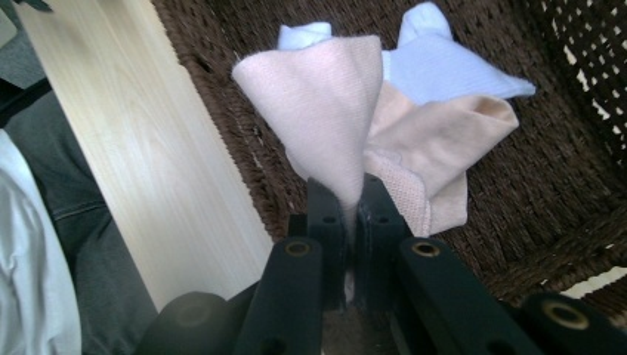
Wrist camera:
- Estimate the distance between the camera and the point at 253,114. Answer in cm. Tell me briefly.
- Looks like 24.4 centimeters.
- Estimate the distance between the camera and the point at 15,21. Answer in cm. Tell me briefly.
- Close to 111.0 centimeters.
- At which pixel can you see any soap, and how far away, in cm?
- I can't find the soap in this picture.
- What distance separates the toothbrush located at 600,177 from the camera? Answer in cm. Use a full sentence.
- I'd need a view that shows the toothbrush, and this one doesn't.
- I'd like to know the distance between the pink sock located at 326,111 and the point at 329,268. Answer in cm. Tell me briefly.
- Estimated: 4.3 centimeters.
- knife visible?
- no
